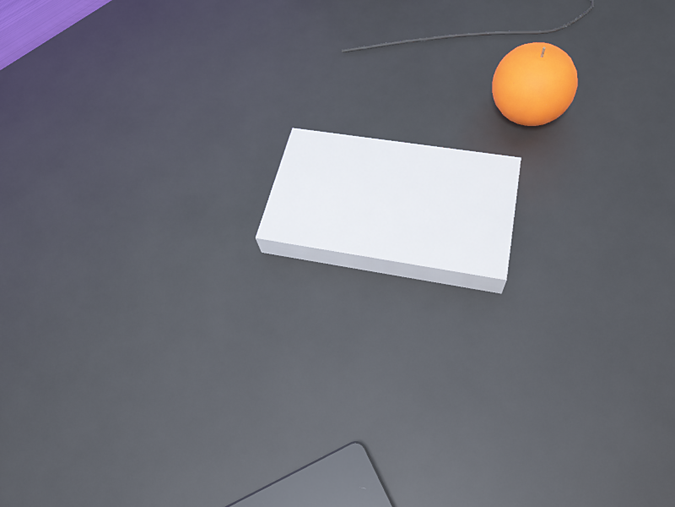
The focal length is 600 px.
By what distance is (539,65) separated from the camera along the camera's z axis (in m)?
0.546

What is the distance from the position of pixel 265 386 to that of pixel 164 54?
0.420m

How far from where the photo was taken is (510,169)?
54.7 cm

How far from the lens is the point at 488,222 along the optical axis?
0.523 metres

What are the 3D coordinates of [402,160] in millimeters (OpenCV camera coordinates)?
(61, -87, 562)

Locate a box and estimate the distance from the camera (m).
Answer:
[393, 209], 0.538 m

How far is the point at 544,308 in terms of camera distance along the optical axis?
1.684 ft

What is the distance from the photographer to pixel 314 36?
27.18 inches

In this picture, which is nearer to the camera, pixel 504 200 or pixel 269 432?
pixel 269 432

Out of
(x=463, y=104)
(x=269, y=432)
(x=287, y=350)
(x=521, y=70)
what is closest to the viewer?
(x=269, y=432)

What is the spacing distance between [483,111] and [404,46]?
0.411 feet

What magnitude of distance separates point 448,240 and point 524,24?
1.010 feet

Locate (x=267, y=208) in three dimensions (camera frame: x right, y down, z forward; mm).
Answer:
(-65, -42, 551)

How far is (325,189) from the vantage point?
0.555m

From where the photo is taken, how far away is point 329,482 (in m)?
0.452

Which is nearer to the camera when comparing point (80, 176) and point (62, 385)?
point (62, 385)

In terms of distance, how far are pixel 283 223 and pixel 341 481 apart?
8.82 inches

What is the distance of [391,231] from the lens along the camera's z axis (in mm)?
528
